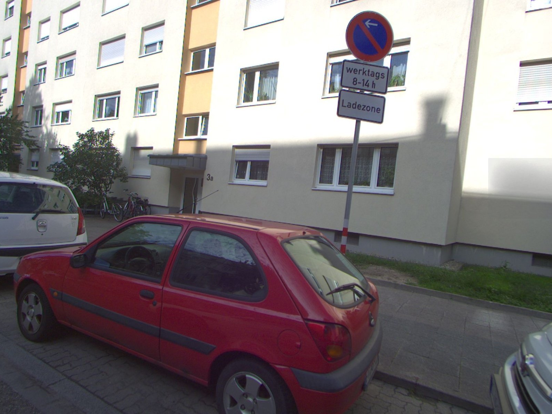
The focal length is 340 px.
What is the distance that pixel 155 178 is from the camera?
1517cm

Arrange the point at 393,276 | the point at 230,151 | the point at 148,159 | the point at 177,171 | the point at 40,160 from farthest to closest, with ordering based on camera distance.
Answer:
the point at 40,160 → the point at 148,159 → the point at 177,171 → the point at 230,151 → the point at 393,276

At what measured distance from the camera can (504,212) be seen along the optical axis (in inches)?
403

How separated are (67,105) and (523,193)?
2304 cm

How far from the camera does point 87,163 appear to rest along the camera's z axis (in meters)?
13.9

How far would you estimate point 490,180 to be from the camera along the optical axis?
1048 cm

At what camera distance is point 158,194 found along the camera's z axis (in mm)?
14983

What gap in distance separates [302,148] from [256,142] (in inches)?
74.5

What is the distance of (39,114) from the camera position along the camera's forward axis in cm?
2252

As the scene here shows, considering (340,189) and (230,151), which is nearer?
(340,189)

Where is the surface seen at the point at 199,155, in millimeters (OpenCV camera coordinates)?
(-3206, -2086, 14128)

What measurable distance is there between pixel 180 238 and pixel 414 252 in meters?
8.10

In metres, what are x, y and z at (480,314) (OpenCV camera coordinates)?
(3.29, 1.68, 5.58)

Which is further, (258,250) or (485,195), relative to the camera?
(485,195)

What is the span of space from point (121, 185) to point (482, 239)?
1525 centimetres

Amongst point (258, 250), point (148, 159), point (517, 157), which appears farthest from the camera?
point (148, 159)

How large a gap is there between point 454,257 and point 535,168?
3413 mm

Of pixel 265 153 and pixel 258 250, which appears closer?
pixel 258 250

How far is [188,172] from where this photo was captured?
14.6 metres

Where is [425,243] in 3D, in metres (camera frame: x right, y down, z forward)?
(3.94, 0.94, 9.12)

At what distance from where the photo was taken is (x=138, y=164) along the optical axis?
16.2 meters

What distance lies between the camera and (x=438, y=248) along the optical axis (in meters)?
8.93

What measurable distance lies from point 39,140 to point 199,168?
15.6 meters
